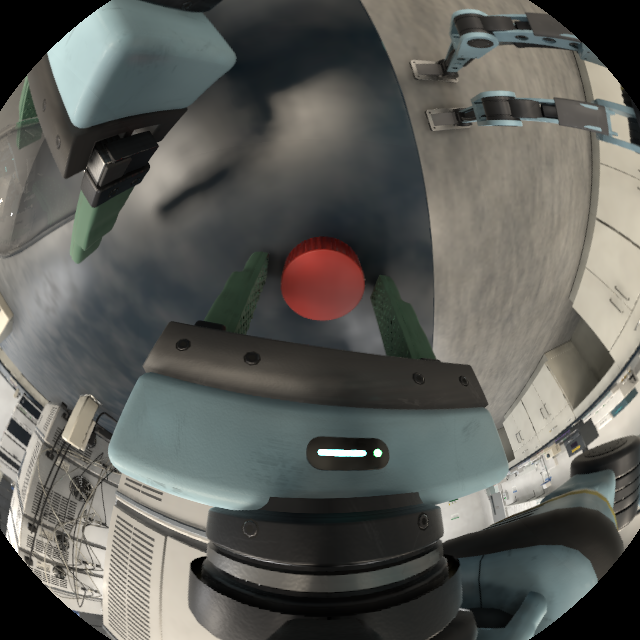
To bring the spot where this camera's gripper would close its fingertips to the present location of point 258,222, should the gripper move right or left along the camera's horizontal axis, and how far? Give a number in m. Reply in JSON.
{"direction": "left", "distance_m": 0.040}

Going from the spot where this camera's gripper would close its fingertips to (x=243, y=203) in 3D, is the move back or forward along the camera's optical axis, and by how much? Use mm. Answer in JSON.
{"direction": "back", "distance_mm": 27}

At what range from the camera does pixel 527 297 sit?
1103mm

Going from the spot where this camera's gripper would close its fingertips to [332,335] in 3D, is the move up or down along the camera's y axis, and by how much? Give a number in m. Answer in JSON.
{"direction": "down", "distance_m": 0.042}

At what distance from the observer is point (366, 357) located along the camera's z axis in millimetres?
69

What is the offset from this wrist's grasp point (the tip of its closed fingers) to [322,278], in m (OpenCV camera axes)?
(0.000, 0.005, -0.017)

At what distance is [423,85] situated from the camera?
1.576 ft

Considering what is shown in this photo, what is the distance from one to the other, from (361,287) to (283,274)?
0.047 meters

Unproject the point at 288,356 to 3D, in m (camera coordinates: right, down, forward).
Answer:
(-0.009, 0.010, 0.063)

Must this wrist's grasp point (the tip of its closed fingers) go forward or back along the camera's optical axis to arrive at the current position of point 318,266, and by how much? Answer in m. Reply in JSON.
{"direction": "back", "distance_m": 0.022}

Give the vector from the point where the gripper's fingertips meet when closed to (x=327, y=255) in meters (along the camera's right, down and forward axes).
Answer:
(0.002, -0.006, -0.026)

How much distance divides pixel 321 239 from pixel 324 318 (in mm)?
51

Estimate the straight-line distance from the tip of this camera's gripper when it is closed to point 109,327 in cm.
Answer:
25.2

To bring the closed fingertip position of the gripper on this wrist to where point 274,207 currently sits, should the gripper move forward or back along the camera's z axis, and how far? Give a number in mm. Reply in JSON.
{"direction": "back", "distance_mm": 24}

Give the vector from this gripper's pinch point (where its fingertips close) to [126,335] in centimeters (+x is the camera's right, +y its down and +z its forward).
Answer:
(-22.1, 4.7, 4.6)

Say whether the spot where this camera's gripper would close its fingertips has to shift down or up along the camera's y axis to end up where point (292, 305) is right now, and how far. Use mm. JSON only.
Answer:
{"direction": "down", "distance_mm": 20}

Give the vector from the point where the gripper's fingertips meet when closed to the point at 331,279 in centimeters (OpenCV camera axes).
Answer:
(0.5, 0.6, -1.6)

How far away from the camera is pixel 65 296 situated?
0.157m

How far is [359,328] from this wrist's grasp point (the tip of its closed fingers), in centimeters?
6.1

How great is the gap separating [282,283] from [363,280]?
0.048m
